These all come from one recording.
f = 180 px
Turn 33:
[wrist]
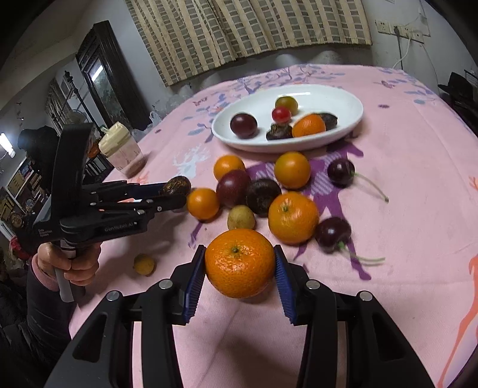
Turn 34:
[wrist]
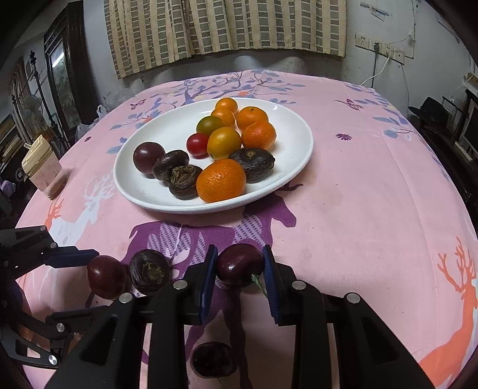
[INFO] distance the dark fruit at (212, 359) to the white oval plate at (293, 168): 0.16 meters.
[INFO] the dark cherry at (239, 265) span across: 0.03 meters.
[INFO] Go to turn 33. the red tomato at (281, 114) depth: 0.26 meters.
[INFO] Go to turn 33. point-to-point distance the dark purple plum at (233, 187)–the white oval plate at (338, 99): 0.27 meters.
